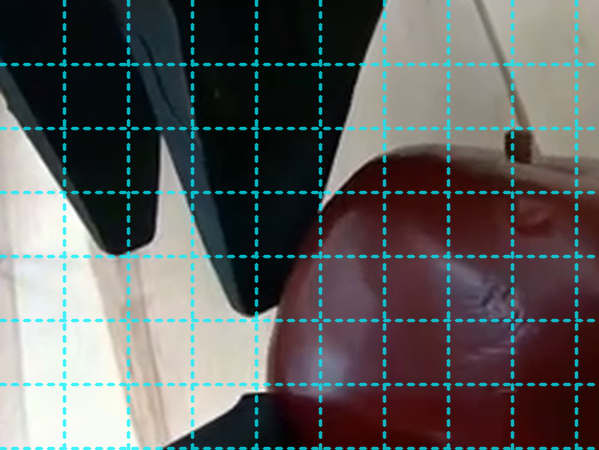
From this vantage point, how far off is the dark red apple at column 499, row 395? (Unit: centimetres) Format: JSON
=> {"value_cm": 8.8}
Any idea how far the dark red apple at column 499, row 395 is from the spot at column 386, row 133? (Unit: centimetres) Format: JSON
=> {"value_cm": 11.9}
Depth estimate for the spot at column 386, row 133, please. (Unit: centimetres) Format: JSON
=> {"value_cm": 19.9}
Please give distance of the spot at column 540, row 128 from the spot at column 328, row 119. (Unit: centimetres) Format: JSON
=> {"value_cm": 6.6}
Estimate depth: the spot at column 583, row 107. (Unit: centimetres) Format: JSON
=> {"value_cm": 16.8}
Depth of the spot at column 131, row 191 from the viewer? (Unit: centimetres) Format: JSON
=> {"value_cm": 17.8}
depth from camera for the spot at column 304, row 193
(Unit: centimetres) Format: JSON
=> {"value_cm": 13.3}
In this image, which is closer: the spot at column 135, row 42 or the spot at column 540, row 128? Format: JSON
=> {"value": "spot at column 135, row 42"}
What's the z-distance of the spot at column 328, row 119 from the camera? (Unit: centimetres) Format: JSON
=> {"value_cm": 13.0}
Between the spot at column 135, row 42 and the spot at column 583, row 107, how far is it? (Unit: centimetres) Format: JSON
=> {"value_cm": 9.8}
